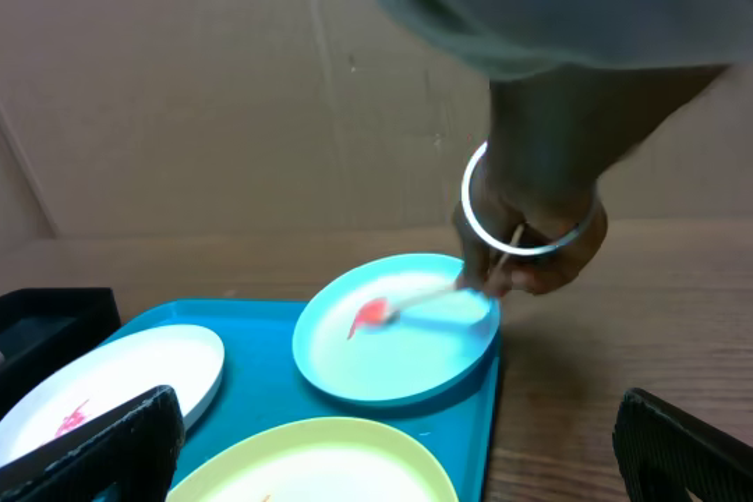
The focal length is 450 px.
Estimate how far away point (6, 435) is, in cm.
36.2
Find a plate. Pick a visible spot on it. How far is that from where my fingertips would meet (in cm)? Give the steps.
Where the fingertips would meet: pixel (395, 415), depth ≈ 9.5 cm
Plate: pixel (172, 354), depth ≈ 44.0 cm
Ahead = object depth - fingertip depth = 44.0 - 9.5 = 34.5 cm
Right of the fingertips ≈ -21.9 cm
Down from the fingertips ≈ 6.8 cm
Straight-line distance = √(ahead² + right² + down²) = √(34.5² + (-21.9)² + 6.8²) = 41.4 cm
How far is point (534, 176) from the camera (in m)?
0.22
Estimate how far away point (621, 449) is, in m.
0.09
